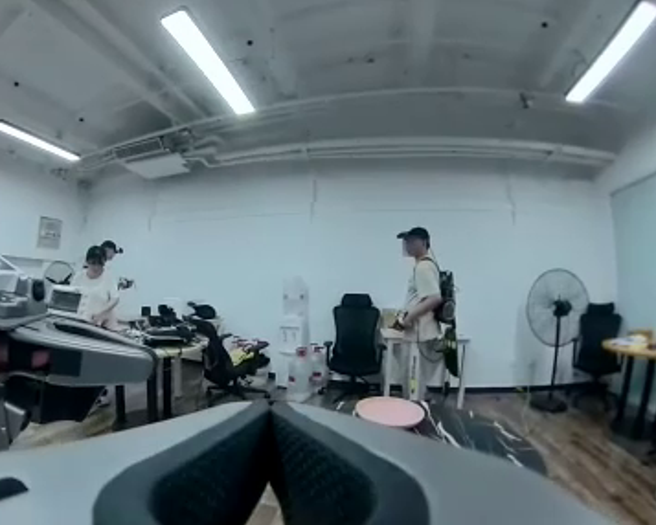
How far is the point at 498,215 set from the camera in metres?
3.179

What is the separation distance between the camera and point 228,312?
3.385 meters

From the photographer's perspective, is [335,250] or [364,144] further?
[335,250]

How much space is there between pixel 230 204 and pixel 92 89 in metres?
2.329

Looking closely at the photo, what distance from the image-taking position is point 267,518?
1.070 meters

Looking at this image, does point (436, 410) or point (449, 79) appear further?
point (449, 79)

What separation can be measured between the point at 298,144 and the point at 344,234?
1170 mm

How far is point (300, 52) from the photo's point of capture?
8.615 feet

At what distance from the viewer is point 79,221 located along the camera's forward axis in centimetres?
393.0

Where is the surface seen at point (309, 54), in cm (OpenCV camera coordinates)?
(-11.5, -228.1, 267.1)

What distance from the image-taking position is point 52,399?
0.127 m

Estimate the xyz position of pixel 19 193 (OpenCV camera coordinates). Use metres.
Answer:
(-4.746, -1.183, 2.684)

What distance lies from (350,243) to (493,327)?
1.935 m

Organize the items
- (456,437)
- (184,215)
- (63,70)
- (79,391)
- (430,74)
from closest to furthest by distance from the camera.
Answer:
(79,391) < (456,437) < (63,70) < (430,74) < (184,215)

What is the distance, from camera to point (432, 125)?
3350 mm

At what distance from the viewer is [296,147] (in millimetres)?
2972

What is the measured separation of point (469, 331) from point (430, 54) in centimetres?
311.5

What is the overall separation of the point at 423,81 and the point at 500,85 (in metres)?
0.993

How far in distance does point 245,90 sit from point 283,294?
86.05 inches

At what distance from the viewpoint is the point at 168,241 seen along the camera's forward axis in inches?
144.22

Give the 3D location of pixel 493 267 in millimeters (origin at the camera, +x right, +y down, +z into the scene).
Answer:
(1926, 42, 3119)

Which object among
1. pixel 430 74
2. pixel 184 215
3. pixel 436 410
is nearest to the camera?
pixel 436 410
